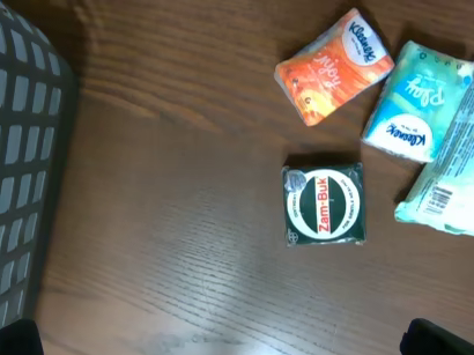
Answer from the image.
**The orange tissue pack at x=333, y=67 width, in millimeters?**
49 millimeters

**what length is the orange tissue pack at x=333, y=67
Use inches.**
3.0 inches

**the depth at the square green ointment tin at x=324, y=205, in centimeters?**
29.5 centimeters

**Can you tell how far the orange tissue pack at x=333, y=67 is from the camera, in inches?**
10.6 inches

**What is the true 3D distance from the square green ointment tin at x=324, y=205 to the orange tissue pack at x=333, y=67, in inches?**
4.0 inches

